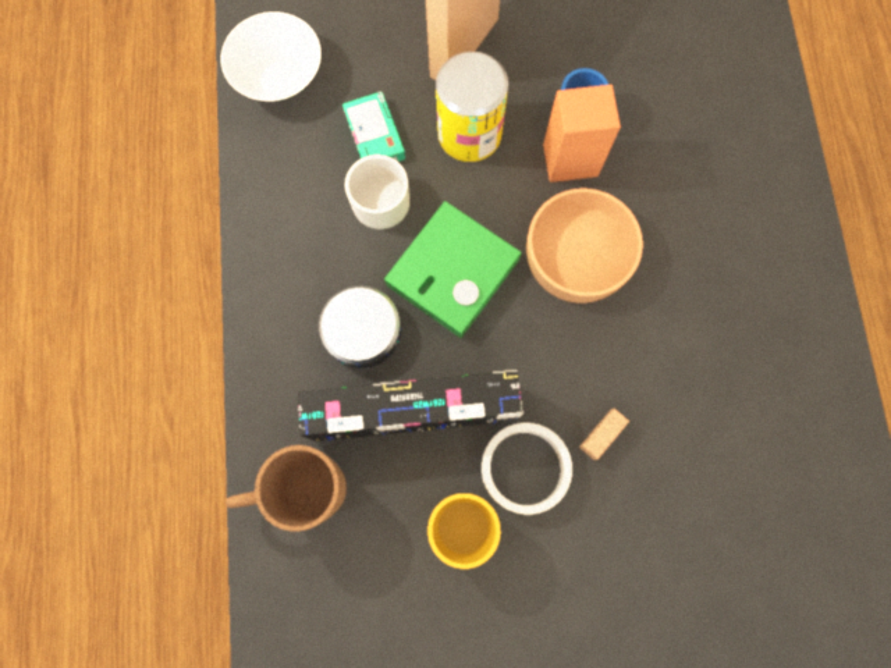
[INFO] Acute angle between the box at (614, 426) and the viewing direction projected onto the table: 45 degrees
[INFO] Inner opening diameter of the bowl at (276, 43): 110 mm
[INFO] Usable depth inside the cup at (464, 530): 59 mm
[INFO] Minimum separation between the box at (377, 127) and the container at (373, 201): 7 mm
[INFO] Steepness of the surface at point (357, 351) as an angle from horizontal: 1 degree
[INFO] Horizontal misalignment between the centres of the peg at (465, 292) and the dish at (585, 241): 140 mm
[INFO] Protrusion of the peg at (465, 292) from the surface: 6 mm
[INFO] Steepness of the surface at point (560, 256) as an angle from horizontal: 0 degrees
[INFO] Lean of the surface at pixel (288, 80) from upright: 90 degrees
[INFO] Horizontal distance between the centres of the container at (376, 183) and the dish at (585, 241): 234 mm
